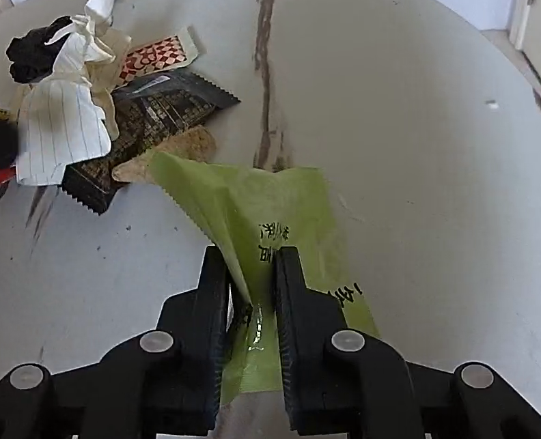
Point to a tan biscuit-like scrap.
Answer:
(176,147)

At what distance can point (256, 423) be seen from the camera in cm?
11.9

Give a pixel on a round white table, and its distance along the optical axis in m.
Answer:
[422,139], 0.166 m

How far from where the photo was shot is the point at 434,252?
0.139 metres

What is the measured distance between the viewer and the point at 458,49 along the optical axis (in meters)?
0.193

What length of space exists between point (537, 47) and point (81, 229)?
1.369 meters

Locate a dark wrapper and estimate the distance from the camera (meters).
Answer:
(147, 119), 0.178 meters

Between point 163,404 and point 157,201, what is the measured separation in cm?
11.4

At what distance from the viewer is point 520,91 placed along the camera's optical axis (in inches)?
6.75

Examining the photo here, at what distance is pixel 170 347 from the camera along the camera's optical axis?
0.246ft

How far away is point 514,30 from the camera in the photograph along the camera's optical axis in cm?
115.1

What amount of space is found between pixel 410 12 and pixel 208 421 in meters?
0.232

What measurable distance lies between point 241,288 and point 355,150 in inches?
3.53

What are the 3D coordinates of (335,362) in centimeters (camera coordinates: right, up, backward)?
(1.2, -2.7, -7.6)

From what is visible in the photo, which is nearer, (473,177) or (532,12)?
(473,177)

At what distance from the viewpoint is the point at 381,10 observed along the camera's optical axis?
0.722ft

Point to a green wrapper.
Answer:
(270, 206)

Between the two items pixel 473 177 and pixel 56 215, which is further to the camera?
pixel 56 215

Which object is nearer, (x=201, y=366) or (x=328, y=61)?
(x=201, y=366)

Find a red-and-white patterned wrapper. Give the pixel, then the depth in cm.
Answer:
(159, 57), 21.6 cm

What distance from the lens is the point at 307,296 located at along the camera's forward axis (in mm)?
96

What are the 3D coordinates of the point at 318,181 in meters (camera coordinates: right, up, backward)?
(0.018, 0.014, -0.157)
